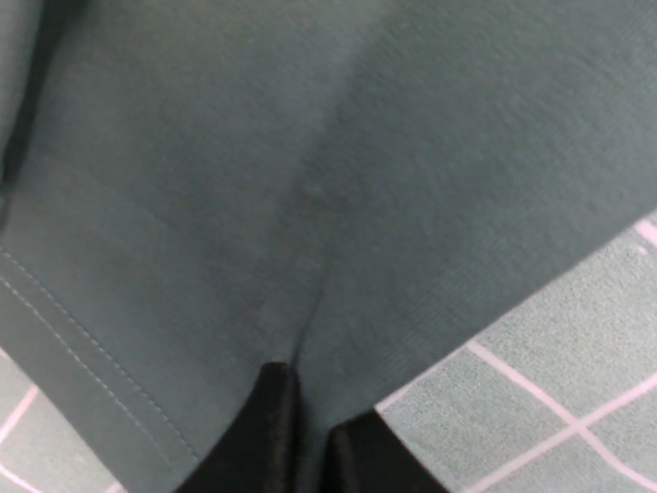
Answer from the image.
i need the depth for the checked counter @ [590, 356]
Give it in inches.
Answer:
The camera is 6.8 inches from the checked counter @ [590, 356].
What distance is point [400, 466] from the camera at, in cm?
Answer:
Point [400, 466] sits about 8.0 centimetres away.
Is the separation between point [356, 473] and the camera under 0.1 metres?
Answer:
yes
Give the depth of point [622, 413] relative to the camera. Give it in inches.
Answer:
About 7.1 inches.
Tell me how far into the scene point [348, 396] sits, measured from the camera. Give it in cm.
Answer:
It's roughly 9.9 centimetres from the lens.
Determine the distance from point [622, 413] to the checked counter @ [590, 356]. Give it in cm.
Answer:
It's about 2.3 centimetres.
